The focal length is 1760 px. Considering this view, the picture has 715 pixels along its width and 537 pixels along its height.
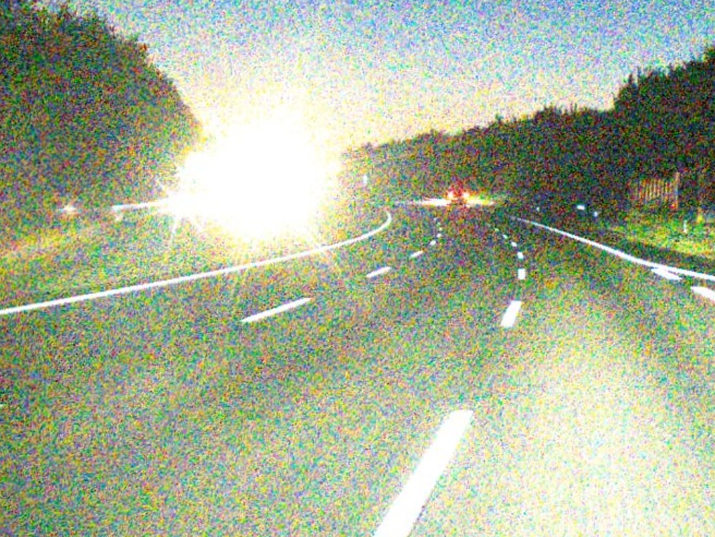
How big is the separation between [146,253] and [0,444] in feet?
108

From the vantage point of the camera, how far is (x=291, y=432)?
12.7 meters

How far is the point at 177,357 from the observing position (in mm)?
19102

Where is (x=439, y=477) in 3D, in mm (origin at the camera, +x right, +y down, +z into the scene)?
(483, 1163, 10399)

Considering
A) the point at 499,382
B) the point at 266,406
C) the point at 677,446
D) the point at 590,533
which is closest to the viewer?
the point at 590,533

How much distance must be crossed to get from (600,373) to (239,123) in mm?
43654

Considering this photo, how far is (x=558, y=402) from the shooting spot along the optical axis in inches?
569

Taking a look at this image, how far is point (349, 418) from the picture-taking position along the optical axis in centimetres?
1346

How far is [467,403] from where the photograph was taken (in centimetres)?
1452

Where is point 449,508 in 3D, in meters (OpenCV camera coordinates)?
(0.48, 1.20, 9.34)

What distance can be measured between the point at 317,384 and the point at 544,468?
5487 mm

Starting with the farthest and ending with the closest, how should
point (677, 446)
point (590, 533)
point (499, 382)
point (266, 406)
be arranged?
1. point (499, 382)
2. point (266, 406)
3. point (677, 446)
4. point (590, 533)

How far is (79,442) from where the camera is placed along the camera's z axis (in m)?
12.2

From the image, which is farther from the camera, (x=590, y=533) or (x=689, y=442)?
(x=689, y=442)

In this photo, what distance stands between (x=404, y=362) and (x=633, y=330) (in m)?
5.77

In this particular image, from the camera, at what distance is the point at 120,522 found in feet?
29.5

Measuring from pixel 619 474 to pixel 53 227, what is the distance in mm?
31081

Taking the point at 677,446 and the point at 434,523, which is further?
the point at 677,446

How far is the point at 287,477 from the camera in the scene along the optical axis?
1039 centimetres

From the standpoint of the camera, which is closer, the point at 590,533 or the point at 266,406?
the point at 590,533

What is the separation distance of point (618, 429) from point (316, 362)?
20.5 ft

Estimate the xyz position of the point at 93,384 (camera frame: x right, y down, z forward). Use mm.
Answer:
(-2260, 957, 15919)

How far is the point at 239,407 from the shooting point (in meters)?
14.3
